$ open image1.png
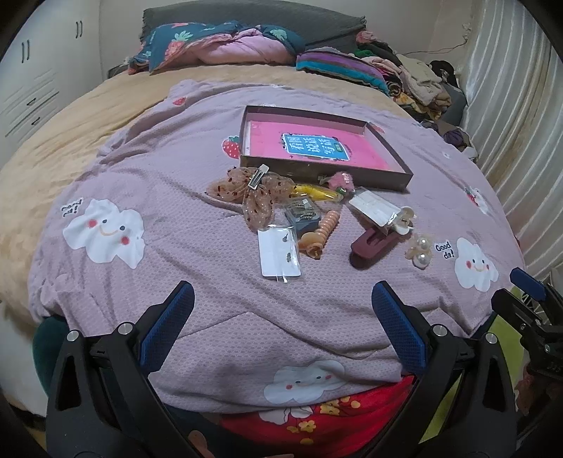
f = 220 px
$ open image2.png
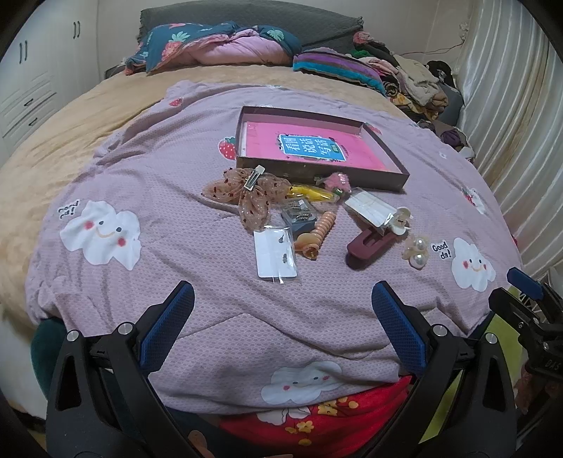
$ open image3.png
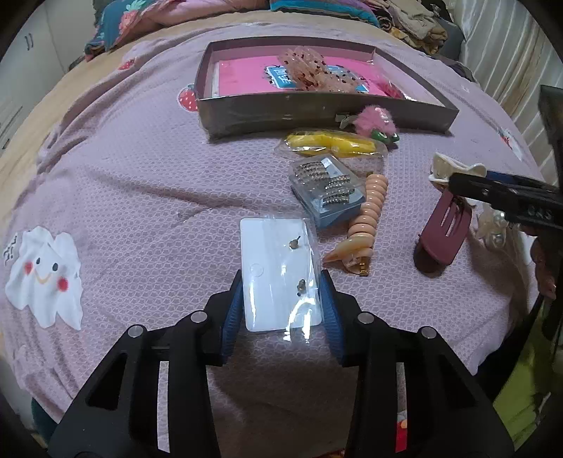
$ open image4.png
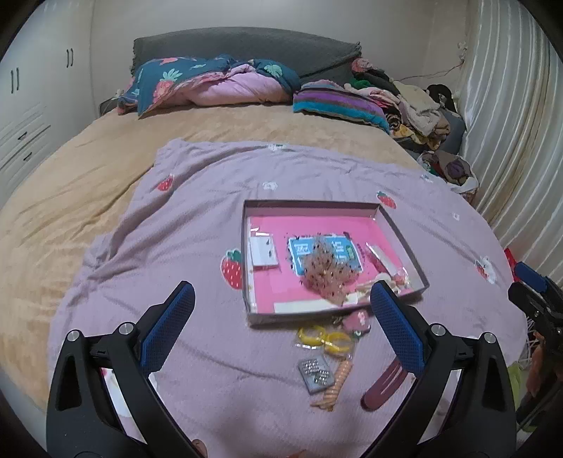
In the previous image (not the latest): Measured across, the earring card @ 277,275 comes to 41 mm.
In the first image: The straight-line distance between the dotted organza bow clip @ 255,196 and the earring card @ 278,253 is 73 mm.
